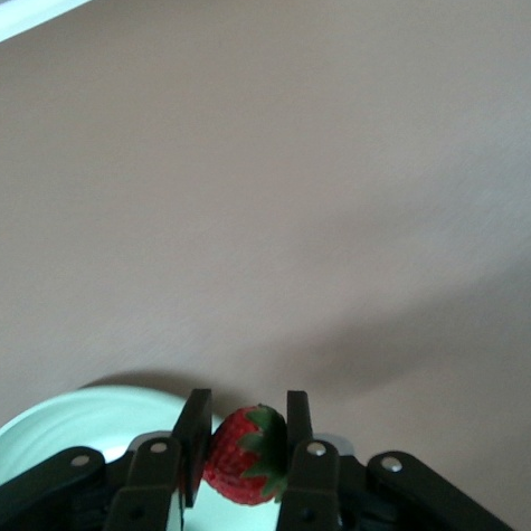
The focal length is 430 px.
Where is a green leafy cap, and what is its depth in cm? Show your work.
Position in the image: (273, 444)
Edge pixels: (262, 405), (262, 494)
Size in pixels = 494 - 405 = 89 px
Physical size ≈ 2.8 cm
Depth = focal length × physical size / size in pixels = 430 × 2.8 / 89 = 13.5 cm
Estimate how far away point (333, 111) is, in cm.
24.8
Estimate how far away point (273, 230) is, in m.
0.248
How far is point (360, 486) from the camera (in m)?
0.109
